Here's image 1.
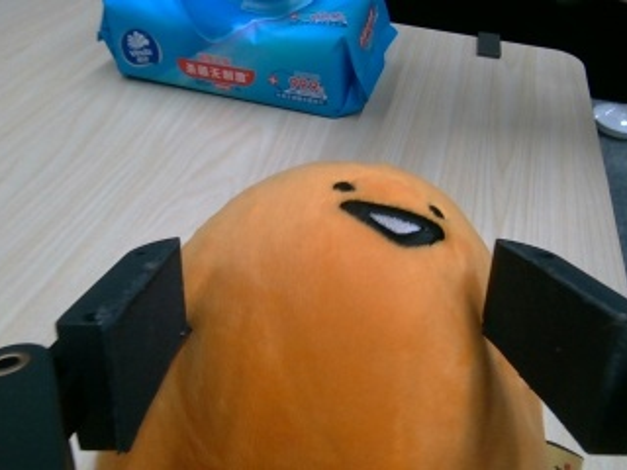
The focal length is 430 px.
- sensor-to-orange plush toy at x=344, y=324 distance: 8.2cm
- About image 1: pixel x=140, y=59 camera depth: 32.0cm
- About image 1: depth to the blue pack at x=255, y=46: 28.8cm
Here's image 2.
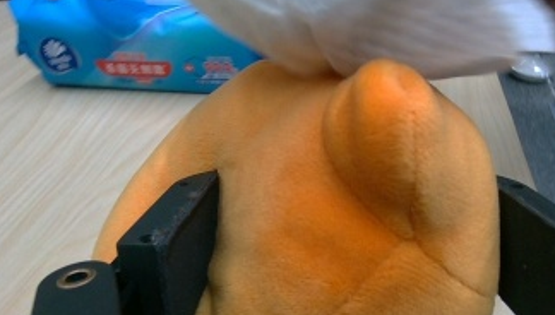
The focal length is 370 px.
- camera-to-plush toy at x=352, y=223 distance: 7.0cm
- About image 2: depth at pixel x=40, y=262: 20.2cm
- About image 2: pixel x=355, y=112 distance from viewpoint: 6.8cm
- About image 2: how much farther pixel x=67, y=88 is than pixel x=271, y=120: 24.4cm
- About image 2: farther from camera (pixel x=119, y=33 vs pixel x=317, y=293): Pixel x=119, y=33
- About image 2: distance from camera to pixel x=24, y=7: 29.8cm
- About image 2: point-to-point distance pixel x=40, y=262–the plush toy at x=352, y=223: 19.5cm
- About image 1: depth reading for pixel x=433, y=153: 29.6cm
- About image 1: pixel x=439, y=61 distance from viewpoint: 38.2cm
